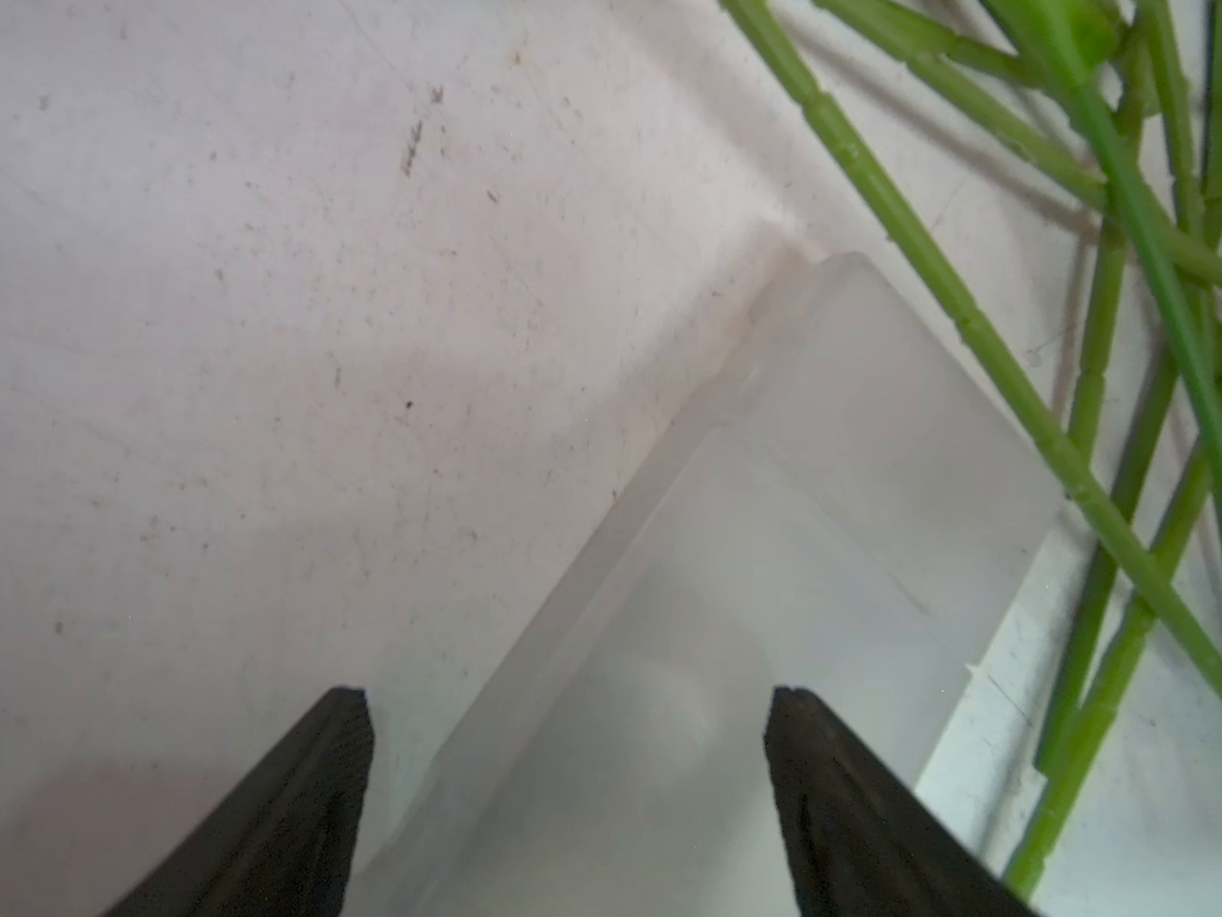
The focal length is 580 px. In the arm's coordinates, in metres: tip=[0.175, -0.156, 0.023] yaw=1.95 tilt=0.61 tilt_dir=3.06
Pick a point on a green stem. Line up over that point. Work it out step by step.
Green stem: at (1096, 514)
Spot straight below the gripper: (537, 682)
Offset right in the picture ≈ 0.120 m
Offset up in the picture ≈ 0.028 m
Picture right, in the arm's axes = (cos(yaw), sin(yaw)) = (cos(1.95), sin(1.95)) = (-0.370, 0.929)
Picture up, in the arm's axes = (-sin(yaw), cos(yaw)) = (-0.929, -0.370)
Move = offset right × picture right + offset up × picture up = 0.120 × (-0.370, 0.929) + 0.028 × (-0.929, -0.370) = (-0.070, 0.101) m
Goal = tip + move = (0.175, -0.156) + (-0.070, 0.101) = (0.105, -0.055) m
Length of the move = √((-0.070)² + 0.101²) = 0.123 m
Lined up to begin with (within 0.02 m)? 0.123 ≥ 0.02, so no
